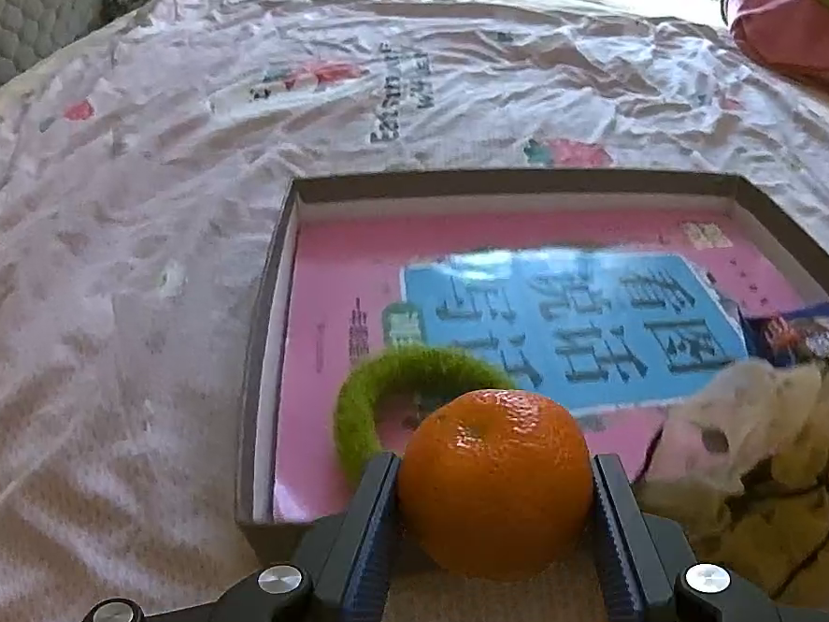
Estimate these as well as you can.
How wide is the orange located at (496, 473) where the fingers would close on it?
3.8 cm
How far away from the viewer does the orange located at (496, 473) sit?
10.2 cm
